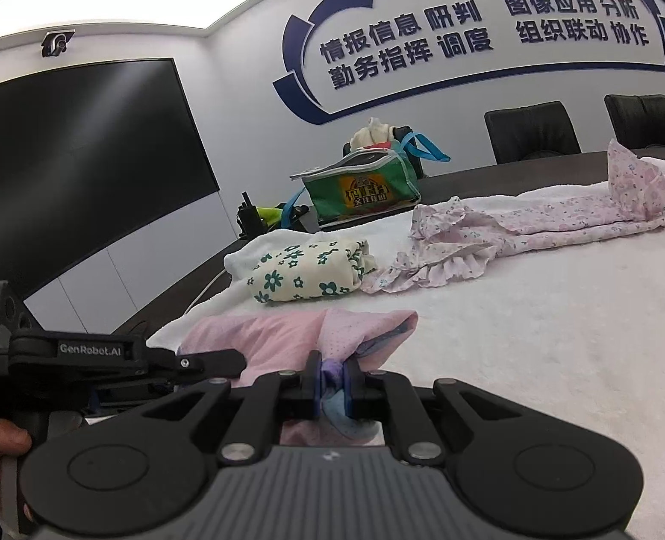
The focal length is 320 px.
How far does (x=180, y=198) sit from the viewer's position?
7.406 feet

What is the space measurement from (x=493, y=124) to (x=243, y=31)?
2484mm

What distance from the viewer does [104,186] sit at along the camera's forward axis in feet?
5.519

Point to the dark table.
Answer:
[504,179]

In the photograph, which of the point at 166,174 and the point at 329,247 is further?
the point at 166,174

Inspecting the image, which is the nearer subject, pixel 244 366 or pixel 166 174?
pixel 244 366

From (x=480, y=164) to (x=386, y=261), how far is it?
226.7 centimetres

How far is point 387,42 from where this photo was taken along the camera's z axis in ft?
6.768

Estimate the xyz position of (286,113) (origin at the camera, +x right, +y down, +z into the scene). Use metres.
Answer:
(-0.411, -1.418, 2.640)

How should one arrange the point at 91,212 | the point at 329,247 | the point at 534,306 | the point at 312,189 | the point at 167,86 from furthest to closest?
the point at 167,86 > the point at 91,212 > the point at 312,189 > the point at 329,247 > the point at 534,306

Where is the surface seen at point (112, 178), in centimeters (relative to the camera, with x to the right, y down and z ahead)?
(-149.2, -63.6, 173.9)

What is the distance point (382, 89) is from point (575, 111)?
1.602 metres

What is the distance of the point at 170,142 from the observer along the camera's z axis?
2185mm

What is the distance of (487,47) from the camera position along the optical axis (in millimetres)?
1794

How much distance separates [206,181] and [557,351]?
8.972ft

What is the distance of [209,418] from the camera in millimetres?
68

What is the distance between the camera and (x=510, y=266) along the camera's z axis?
337mm

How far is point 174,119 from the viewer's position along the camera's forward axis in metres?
2.220
